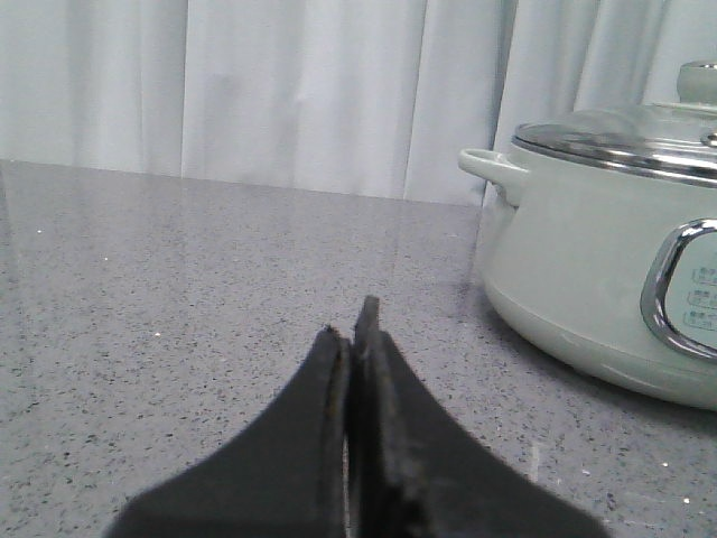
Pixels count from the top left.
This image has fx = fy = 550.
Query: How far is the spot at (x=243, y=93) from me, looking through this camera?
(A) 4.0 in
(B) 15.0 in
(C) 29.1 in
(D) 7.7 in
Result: C
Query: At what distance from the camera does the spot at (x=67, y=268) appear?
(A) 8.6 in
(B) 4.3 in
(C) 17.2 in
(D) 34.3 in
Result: C
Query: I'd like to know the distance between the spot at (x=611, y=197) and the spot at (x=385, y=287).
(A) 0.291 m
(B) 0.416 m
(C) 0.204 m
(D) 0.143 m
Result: C
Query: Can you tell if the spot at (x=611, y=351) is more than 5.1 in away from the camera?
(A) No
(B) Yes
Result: B
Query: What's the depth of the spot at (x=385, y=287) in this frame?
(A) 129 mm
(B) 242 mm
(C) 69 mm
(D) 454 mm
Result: D
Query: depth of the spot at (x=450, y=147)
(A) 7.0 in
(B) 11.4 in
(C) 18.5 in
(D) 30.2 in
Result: D
